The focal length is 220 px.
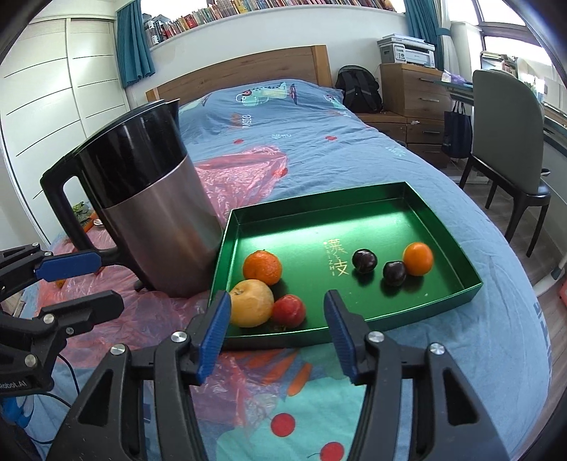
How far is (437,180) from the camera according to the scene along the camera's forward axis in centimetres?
35.7

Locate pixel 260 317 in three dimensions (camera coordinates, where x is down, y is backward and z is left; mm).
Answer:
(75, -199, 15)

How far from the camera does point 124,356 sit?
0.058 meters

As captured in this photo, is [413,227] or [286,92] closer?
[413,227]

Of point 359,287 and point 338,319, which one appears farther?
point 359,287

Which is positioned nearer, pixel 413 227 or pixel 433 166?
pixel 413 227

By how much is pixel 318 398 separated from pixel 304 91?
4.711ft

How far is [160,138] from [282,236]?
21.2 centimetres

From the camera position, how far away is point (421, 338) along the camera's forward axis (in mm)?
163

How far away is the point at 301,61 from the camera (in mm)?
1264

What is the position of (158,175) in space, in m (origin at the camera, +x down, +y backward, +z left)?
(-0.063, -0.189, 0.119)

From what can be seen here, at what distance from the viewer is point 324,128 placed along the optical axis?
2.571 ft

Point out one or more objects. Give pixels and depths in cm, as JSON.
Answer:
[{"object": "small orange", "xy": [418, 257], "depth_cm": 20.2}, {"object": "green tray", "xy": [304, 227], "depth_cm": 32.8}, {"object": "yellow fruit", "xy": [250, 301], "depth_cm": 19.9}, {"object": "small red fruit", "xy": [289, 310], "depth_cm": 19.9}]

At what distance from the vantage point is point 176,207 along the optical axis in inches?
8.56

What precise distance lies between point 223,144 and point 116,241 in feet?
2.359

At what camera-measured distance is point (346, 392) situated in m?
0.148

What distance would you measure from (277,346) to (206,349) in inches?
5.31

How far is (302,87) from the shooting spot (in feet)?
3.743
